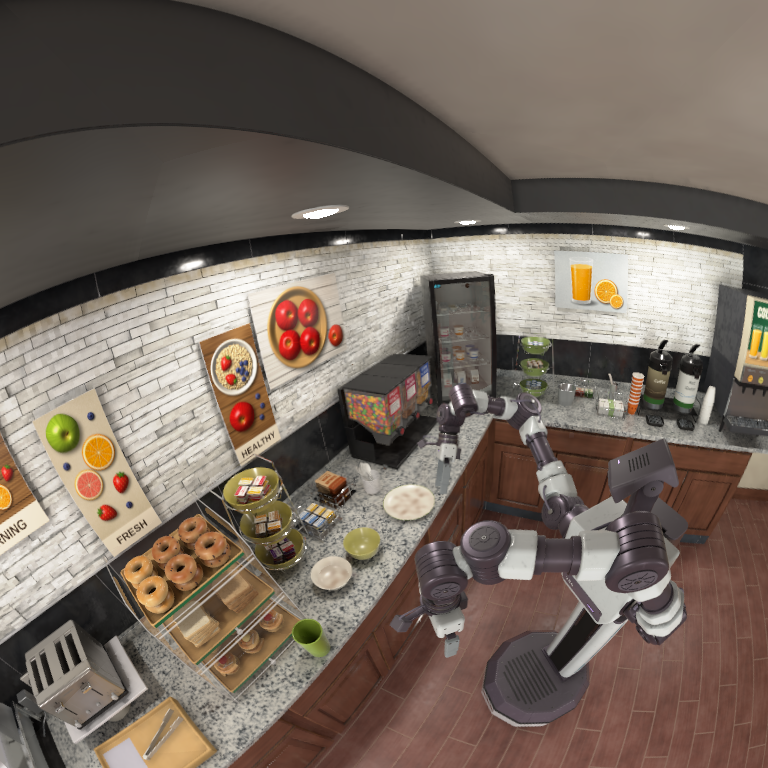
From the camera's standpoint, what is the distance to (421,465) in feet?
5.351

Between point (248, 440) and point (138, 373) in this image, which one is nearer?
point (138, 373)

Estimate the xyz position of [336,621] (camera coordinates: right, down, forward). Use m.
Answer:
(-0.157, 0.784, 0.876)

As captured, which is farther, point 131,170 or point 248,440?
point 248,440

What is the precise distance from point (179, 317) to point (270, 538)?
80.1cm

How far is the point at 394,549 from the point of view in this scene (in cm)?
115.4

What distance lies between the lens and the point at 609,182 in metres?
0.999

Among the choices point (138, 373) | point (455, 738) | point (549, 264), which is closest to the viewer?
point (138, 373)

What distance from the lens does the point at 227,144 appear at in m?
0.246

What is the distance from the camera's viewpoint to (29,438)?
0.510m

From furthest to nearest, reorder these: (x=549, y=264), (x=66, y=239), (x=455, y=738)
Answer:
(x=549, y=264), (x=455, y=738), (x=66, y=239)

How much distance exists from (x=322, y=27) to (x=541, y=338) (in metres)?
2.173

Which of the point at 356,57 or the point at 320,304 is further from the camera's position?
the point at 320,304

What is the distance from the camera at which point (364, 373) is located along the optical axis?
5.679ft

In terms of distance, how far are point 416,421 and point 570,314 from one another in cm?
134.6

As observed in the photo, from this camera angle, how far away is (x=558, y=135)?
2.001 ft

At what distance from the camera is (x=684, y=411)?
1468mm

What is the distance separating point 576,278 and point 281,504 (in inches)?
87.21

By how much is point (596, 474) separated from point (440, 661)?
1.488 meters

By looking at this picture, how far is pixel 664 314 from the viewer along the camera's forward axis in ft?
5.387

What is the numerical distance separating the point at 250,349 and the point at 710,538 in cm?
332.0

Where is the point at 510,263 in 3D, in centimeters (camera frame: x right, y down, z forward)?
(91.8, -87.4, 214.4)

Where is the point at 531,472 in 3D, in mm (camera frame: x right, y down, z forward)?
(1007, 604, 2025)
